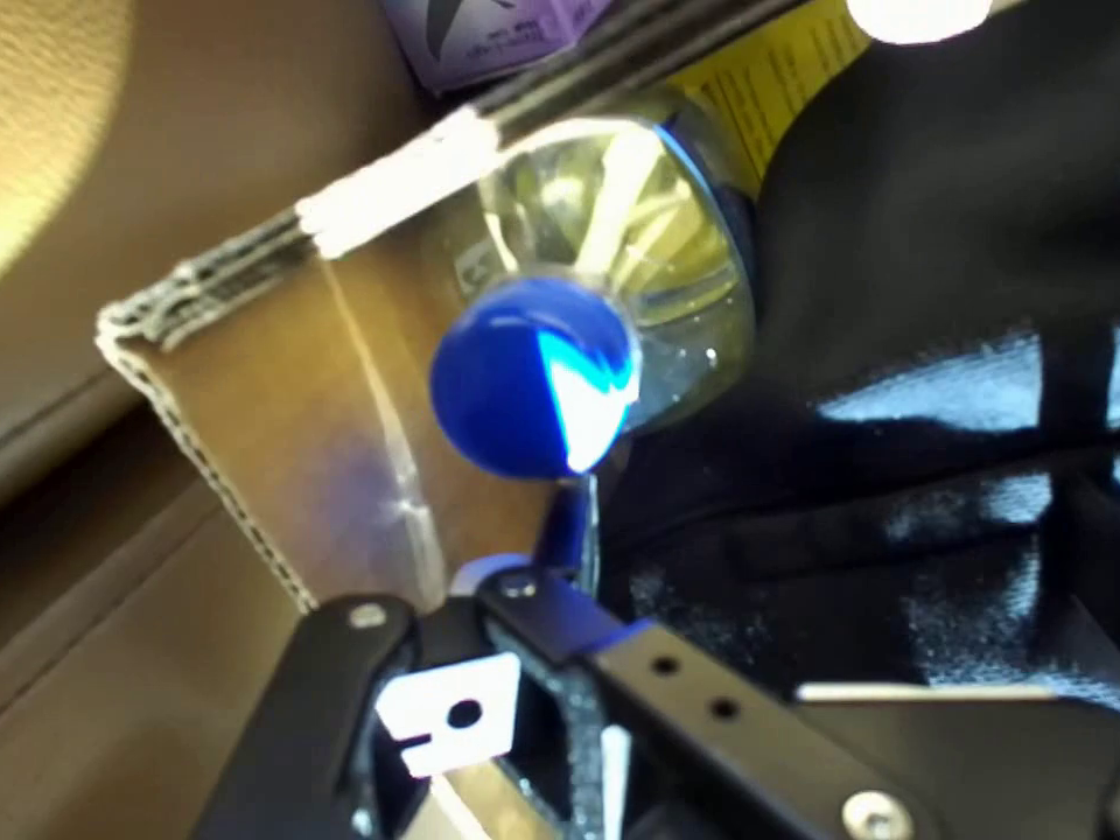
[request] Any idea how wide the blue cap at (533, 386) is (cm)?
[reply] Roughly 3 cm
